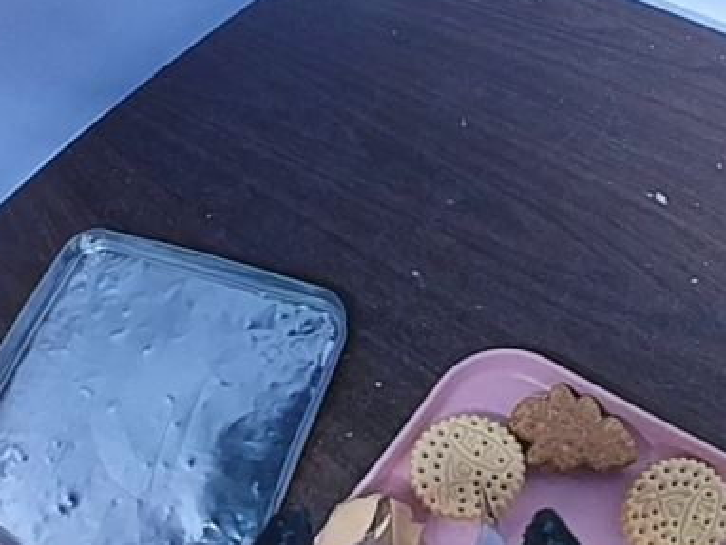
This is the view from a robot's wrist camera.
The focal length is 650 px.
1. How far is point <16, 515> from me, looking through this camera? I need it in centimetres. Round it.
28 cm
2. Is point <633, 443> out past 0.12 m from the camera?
yes
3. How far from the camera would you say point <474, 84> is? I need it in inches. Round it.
16 in
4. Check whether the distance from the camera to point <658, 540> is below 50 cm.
yes
